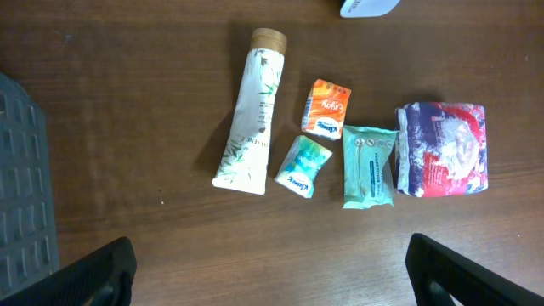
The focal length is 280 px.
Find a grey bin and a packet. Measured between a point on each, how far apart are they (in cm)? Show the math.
Grey bin: pixel (29, 249), depth ≈ 26.3 cm
Packet: pixel (369, 191), depth ≈ 38.0 cm
Gap across the image ≈ 36.9 cm
Depth gap = 38.0 − 26.3 = 11.7 cm
Distance = √(gap across the image² + depth gap²) = √(36.9² + 11.7²) = 38.7 cm
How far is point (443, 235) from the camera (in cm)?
44.8
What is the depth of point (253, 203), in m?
0.385
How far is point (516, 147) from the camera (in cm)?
48.9
